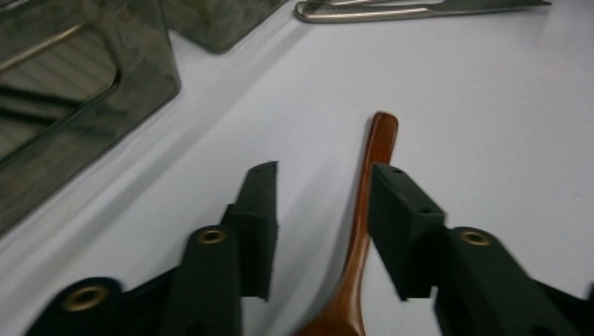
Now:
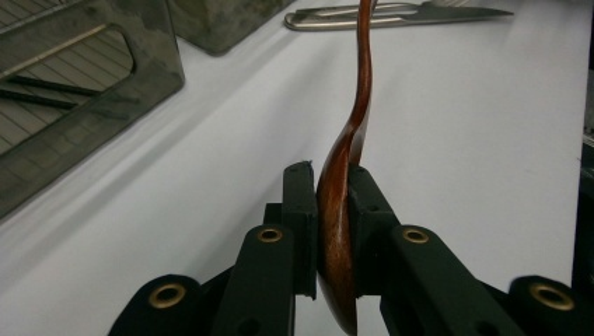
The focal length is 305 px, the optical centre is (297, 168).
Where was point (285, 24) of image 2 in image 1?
[295, 15]
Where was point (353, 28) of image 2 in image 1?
[373, 20]
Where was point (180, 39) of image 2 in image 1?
[173, 34]
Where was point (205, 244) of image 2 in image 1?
hidden
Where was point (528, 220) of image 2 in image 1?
[580, 254]
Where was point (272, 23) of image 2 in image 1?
[281, 13]
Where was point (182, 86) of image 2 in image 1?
[178, 91]
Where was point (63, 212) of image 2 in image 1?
[37, 255]
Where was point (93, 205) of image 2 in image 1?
[74, 245]
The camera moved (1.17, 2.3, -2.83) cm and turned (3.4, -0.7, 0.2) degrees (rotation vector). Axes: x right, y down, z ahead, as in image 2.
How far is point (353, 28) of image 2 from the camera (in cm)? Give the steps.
Same point in image 1: (373, 20)
Lens distortion: small
Corrected for the turn = (373, 20) rotated by (-3.4, 0.7, -0.2) degrees = (374, 41)
Shift in x = 374 − 353 = 21 px
Pixels from centre = 374 − 297 = 77 px
Depth = (focal length × move right − pixels from centre × move ahead) / shift = (305 × 1.17 − 77 × (-2.83)) / 21 = (356.85 − (-217.91)) / 21 = 574.76 / 21 = 27.4 cm
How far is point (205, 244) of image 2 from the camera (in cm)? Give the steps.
Same point in image 1: hidden, so can't triangulate
Estimated depth ≈ 15.8 cm
